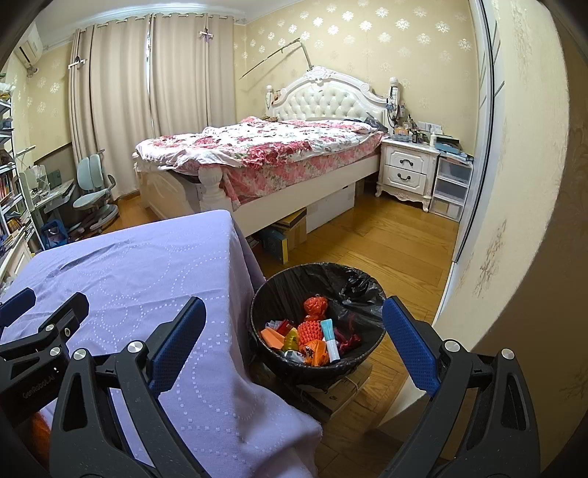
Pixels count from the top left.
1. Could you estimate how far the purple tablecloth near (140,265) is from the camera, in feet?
1
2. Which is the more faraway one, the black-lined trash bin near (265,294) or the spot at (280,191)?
spot at (280,191)
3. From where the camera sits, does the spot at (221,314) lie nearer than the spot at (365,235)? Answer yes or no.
Yes
